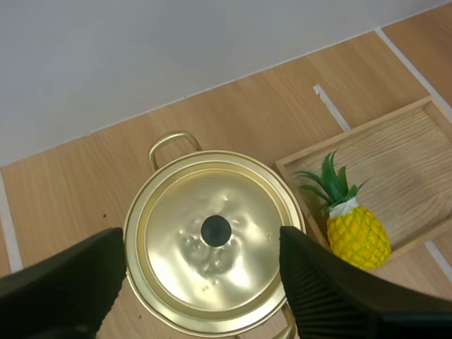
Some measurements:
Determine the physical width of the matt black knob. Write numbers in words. three centimetres
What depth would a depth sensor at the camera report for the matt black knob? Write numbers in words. twenty-five centimetres
